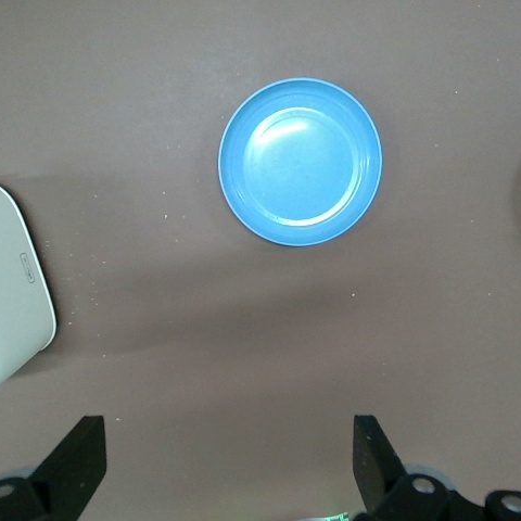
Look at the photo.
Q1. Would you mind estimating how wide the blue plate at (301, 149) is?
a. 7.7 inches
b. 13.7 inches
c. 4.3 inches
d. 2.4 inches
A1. a.

